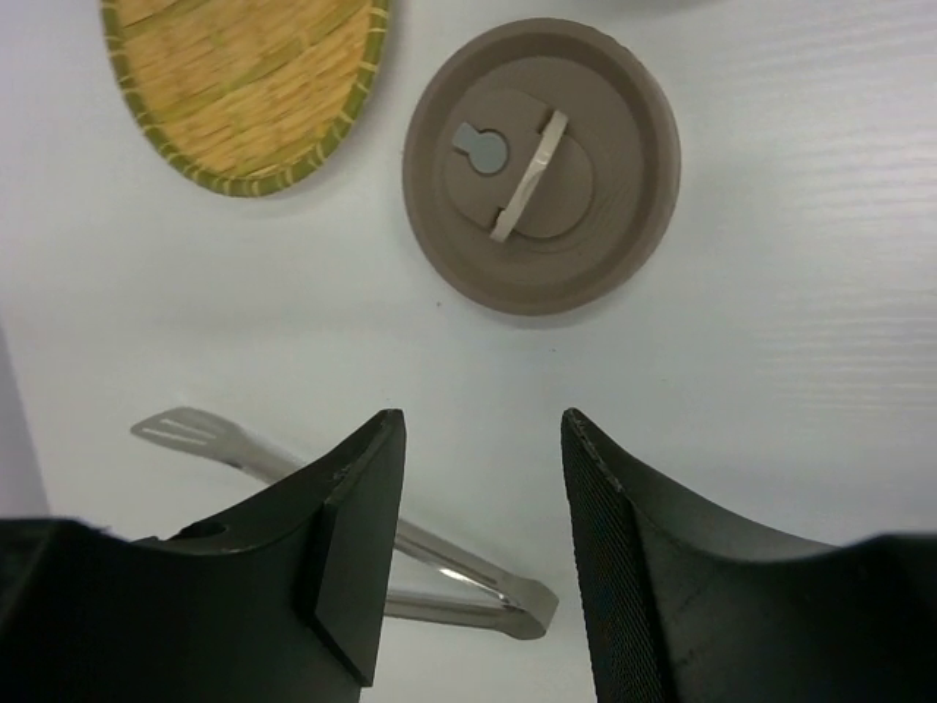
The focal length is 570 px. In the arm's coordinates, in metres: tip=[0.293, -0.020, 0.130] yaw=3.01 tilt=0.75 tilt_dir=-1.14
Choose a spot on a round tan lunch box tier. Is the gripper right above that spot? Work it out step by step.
Round tan lunch box tier: at (600, 208)
Where the gripper would land: (603, 335)
Error right in the image ≈ 0.000 m
Error up in the image ≈ 0.054 m
Image right, in the arm's axes = (cos(yaw), sin(yaw)) = (cos(3.01), sin(3.01)) = (-0.991, 0.131)
Image up, in the arm's axes = (-sin(yaw), cos(yaw)) = (-0.131, -0.991)
Move = error right × image right + error up × image up = 0.000 × (-0.991, 0.131) + 0.054 × (-0.131, -0.991) = (-0.007, -0.054) m
Goal = tip + move = (0.293, -0.020) + (-0.007, -0.054) = (0.286, -0.074) m
Length of the move = √((-0.007)² + (-0.054)²) = 0.054 m
Lined up (within 0.02 m)? 0.054 ≥ 0.02, so no
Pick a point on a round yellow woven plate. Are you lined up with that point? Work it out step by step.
Round yellow woven plate: at (245, 91)
Where the gripper would land: (603, 335)
Error right in the image ≈ -0.183 m
Error up in the image ≈ 0.113 m
Image right, in the arm's axes = (cos(yaw), sin(yaw)) = (cos(3.01), sin(3.01)) = (-0.991, 0.131)
Image up, in the arm's axes = (-sin(yaw), cos(yaw)) = (-0.131, -0.991)
Move = error right × image right + error up × image up = -0.183 × (-0.991, 0.131) + 0.113 × (-0.131, -0.991) = (0.167, -0.136) m
Goal = tip + move = (0.293, -0.020) + (0.167, -0.136) = (0.460, -0.156) m
Length of the move = √(0.167² + (-0.136)²) = 0.215 m
Lined up (within 0.02 m)? 0.215 ≥ 0.02, so no
